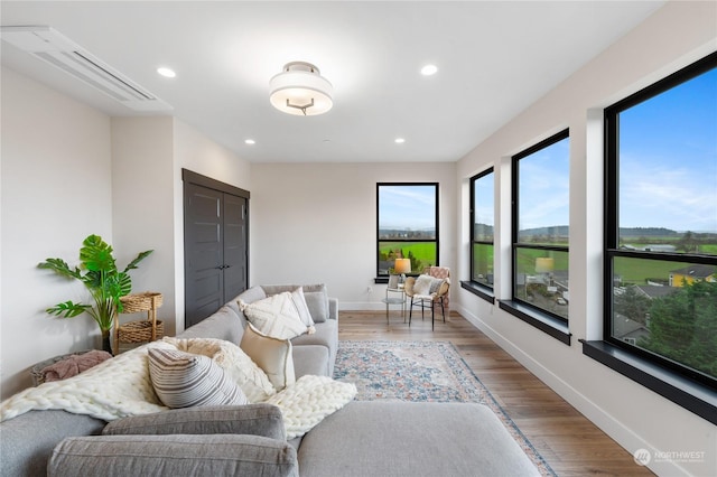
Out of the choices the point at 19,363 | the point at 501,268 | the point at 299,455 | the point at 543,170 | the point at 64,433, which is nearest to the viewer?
the point at 64,433

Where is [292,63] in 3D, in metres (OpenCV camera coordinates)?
(-0.48, -1.28, 2.12)

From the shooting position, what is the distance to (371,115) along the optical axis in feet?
10.3

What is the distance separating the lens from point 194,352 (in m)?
1.51

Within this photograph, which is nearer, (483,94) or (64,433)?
(64,433)

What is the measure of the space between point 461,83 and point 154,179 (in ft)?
10.5

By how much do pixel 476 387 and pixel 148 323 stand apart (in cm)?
322

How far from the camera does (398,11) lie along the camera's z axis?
1.66 metres

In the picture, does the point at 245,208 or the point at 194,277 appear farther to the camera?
the point at 245,208

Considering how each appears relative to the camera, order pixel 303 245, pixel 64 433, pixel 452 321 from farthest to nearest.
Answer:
pixel 303 245 → pixel 452 321 → pixel 64 433

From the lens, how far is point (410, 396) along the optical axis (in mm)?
2428

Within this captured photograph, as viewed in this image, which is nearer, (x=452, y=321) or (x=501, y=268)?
(x=501, y=268)

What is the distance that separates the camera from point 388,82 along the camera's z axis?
7.95ft

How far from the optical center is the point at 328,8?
64.4 inches

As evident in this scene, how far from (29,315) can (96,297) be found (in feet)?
1.42

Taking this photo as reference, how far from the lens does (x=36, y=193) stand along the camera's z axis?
239 cm

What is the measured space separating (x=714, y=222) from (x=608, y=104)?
3.42 ft

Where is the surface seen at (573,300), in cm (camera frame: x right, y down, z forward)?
(174, 51, 236)

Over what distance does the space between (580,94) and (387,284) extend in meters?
3.82

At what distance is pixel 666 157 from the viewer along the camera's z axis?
1.81 m

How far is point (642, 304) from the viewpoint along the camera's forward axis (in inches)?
76.2

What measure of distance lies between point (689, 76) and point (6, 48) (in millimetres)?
4312

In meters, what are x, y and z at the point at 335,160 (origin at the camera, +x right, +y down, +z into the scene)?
(-0.40, -1.36, 5.07)
